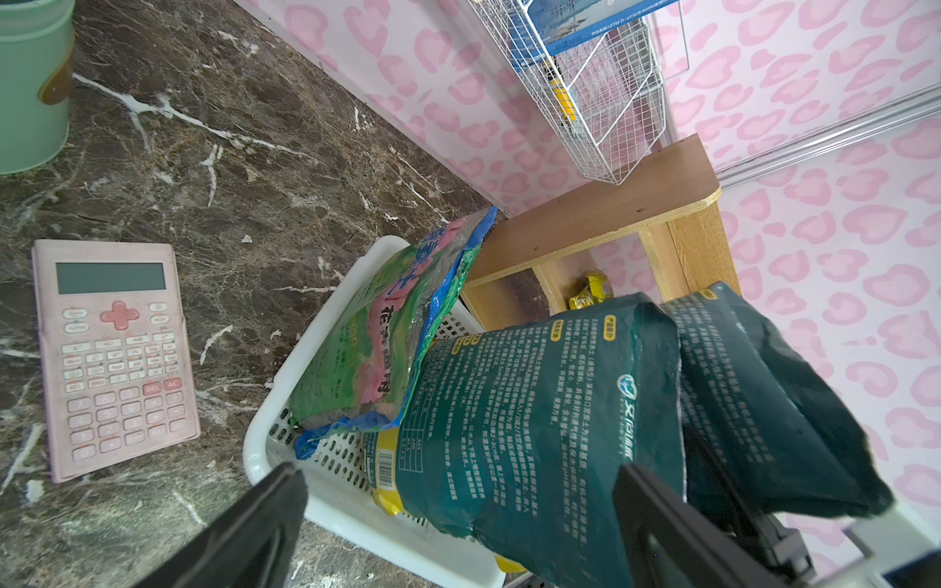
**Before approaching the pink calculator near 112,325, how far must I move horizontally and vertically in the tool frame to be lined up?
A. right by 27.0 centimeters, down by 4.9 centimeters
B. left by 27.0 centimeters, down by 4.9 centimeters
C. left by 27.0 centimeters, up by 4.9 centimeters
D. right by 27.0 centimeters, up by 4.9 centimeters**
B.

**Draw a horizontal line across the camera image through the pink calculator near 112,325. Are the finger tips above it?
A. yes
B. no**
B.

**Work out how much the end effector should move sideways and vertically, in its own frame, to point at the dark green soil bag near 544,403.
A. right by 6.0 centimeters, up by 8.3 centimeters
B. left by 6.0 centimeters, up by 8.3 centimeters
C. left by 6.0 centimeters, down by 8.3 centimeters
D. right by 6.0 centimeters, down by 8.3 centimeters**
D.

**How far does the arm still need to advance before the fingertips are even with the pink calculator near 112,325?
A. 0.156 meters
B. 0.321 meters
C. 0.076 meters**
A.

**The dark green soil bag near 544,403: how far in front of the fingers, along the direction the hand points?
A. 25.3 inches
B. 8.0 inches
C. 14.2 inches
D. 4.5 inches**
D.

